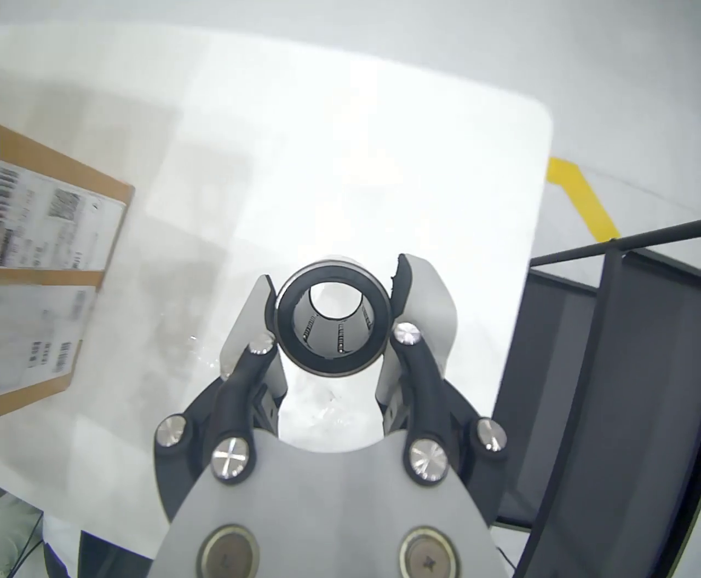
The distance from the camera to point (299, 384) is 26 centimeters.
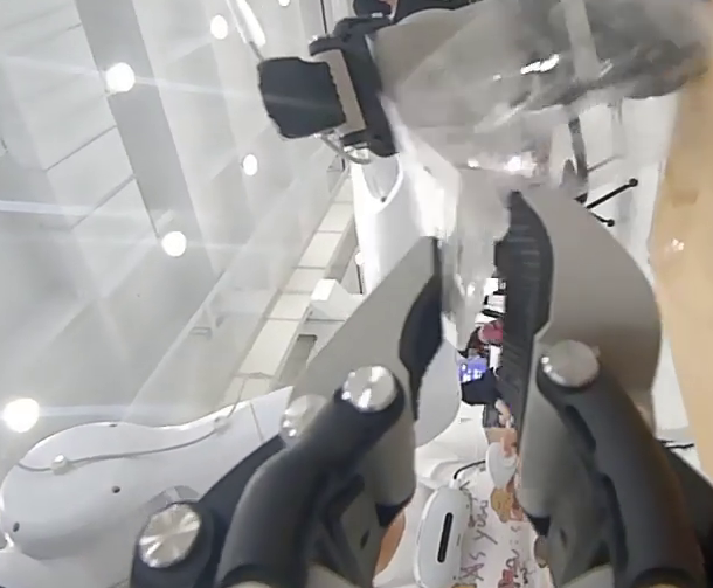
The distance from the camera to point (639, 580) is 6 centimeters.
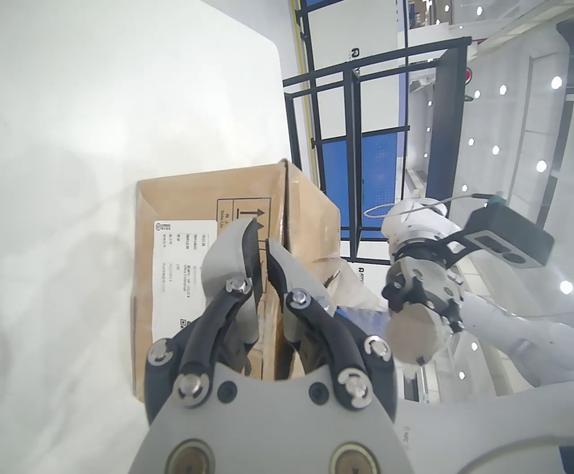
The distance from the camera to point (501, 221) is 17 centimeters.
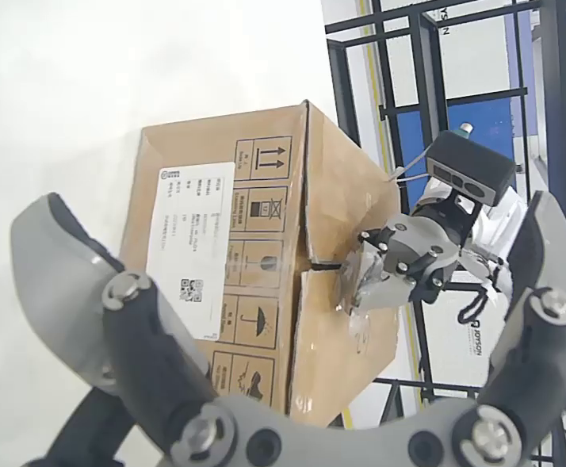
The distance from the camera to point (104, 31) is 31 centimeters.
